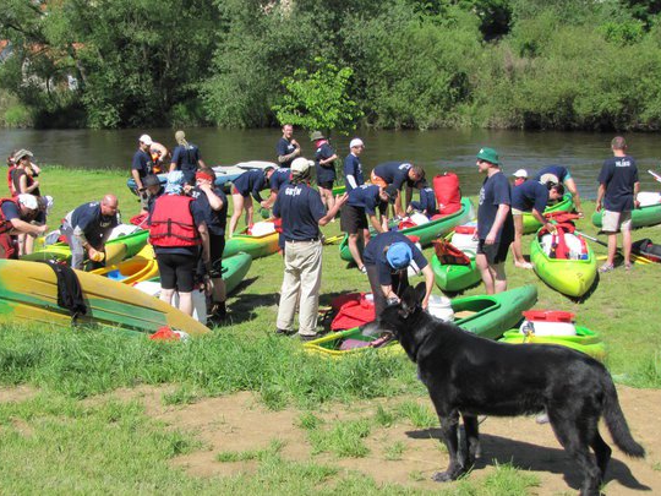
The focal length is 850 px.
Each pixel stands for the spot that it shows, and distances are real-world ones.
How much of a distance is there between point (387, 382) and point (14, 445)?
266cm

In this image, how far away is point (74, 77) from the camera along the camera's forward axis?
49.2 metres

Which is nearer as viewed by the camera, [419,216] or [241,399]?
[241,399]

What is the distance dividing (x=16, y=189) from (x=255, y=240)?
11.8 ft

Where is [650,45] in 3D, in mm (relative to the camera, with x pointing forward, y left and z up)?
(36116, -13358, 8441)

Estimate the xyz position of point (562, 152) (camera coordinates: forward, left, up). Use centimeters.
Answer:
(2967, -799, 329)

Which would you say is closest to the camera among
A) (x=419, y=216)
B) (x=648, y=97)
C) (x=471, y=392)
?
(x=471, y=392)

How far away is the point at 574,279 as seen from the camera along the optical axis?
33.6 ft

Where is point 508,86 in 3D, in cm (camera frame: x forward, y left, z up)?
(3925, -814, 740)

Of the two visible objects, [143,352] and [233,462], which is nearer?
[233,462]

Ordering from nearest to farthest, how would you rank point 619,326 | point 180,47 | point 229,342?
1. point 229,342
2. point 619,326
3. point 180,47

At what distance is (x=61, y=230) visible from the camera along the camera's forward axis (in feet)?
35.9

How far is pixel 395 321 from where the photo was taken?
4.93m

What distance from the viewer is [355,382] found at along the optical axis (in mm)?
6191

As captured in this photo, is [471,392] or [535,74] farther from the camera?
[535,74]

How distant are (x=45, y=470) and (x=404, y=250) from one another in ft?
12.2

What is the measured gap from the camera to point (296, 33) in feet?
116

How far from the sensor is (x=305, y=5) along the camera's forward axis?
118ft

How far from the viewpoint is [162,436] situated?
5.31 metres

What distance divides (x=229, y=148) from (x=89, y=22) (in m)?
16.0

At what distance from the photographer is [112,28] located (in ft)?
146

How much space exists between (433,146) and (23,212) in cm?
2517

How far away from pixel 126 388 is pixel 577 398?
11.1 ft
